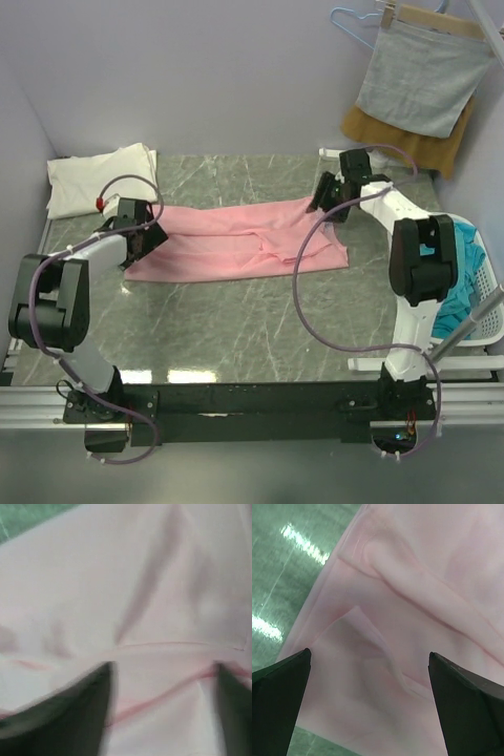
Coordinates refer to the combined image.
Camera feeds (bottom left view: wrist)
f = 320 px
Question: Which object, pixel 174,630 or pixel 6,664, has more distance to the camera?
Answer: pixel 6,664

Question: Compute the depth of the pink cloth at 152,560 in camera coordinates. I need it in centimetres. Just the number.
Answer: 19.0

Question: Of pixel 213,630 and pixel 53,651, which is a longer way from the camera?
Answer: pixel 53,651

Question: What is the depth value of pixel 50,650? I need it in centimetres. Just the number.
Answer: 27.8

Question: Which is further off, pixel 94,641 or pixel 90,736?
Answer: pixel 94,641

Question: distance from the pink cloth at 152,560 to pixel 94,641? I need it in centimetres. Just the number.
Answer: 8.3

